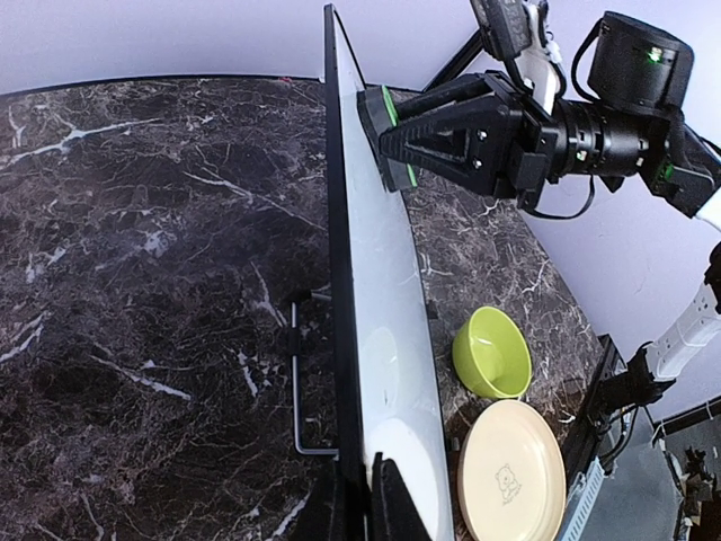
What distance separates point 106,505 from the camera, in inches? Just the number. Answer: 7.7
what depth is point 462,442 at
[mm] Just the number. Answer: 380
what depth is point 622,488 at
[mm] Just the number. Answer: 503
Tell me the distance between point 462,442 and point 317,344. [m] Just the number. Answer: 0.194
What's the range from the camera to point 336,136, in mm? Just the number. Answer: 145
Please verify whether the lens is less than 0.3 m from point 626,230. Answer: no
